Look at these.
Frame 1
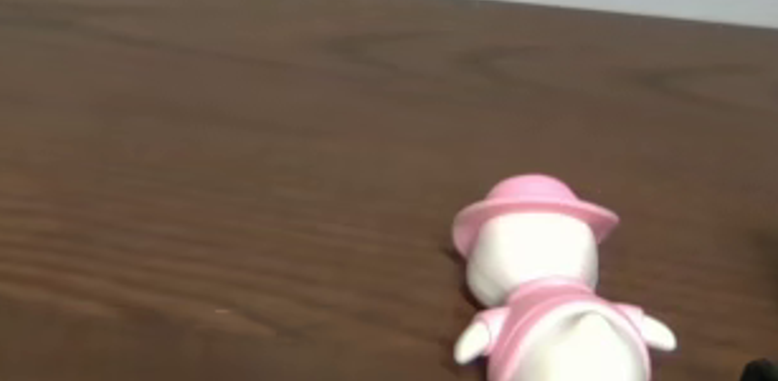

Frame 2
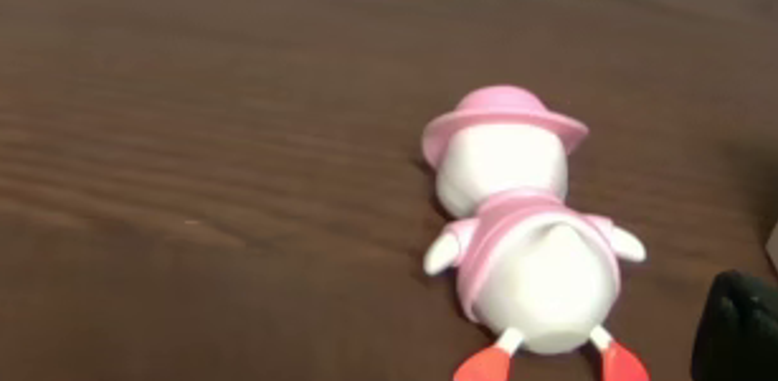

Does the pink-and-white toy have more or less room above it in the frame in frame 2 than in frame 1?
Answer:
less
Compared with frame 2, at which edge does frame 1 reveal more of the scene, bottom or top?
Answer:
top
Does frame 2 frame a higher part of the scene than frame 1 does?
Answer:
no
